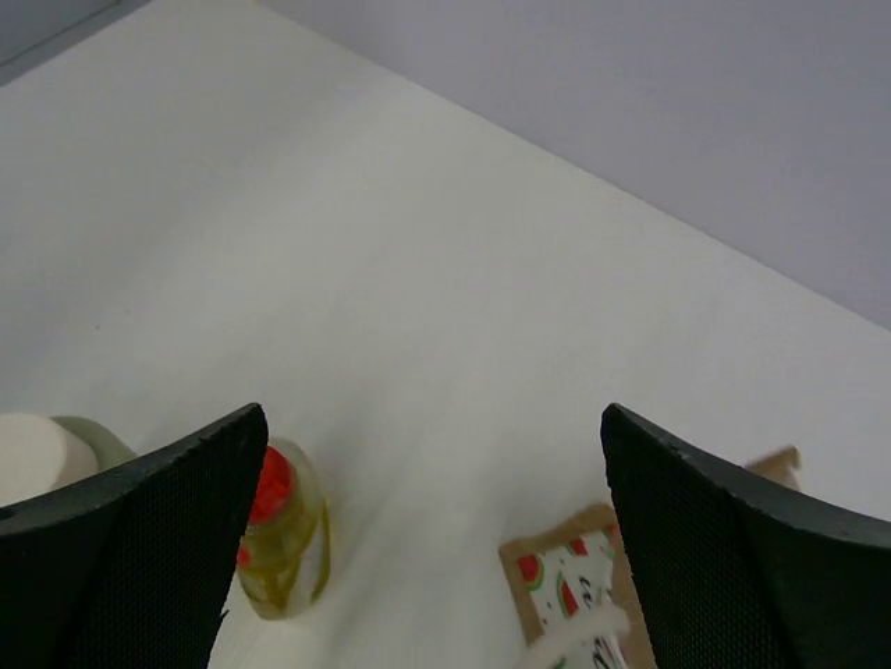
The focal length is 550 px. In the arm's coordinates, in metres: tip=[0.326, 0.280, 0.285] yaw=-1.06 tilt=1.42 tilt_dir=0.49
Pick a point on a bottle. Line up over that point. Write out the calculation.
Bottle: pixel (283, 563)
Going straight down, the gripper lands at: (372, 569)
Error right in the picture ≈ -0.046 m
Error up in the picture ≈ -0.021 m
Picture right, in the arm's axes = (cos(yaw), sin(yaw)) = (cos(-1.06), sin(-1.06)) = (0.489, -0.872)
Picture up, in the arm's axes = (-sin(yaw), cos(yaw)) = (0.872, 0.489)
Move = error right · picture right + error up · picture up = -0.046 · (0.489, -0.872) + (-0.021) · (0.872, 0.489) = (-0.041, 0.030) m
Target = tip + move = (0.326, 0.280) + (-0.041, 0.030) = (0.285, 0.310) m
Length of the move = √((-0.041)² + 0.030²) = 0.051 m
Lined up before the move (within 0.02 m)? 0.051 ≥ 0.02, so no
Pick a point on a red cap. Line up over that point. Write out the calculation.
Red cap: pixel (276, 477)
Going straight down, the gripper lands at: (372, 569)
Error right in the picture ≈ -0.049 m
Error up in the picture ≈ 0.005 m
Picture right, in the arm's axes = (cos(yaw), sin(yaw)) = (cos(-1.06), sin(-1.06)) = (0.489, -0.872)
Picture up, in the arm's axes = (-sin(yaw), cos(yaw)) = (0.872, 0.489)
Move = error right · picture right + error up · picture up = -0.049 · (0.489, -0.872) + 0.005 · (0.872, 0.489) = (-0.020, 0.045) m
Target = tip + move = (0.326, 0.280) + (-0.020, 0.045) = (0.306, 0.325) m
Length of the move = √((-0.020)² + 0.045²) = 0.049 m
Lined up before the move (within 0.02 m)? 0.049 ≥ 0.02, so no
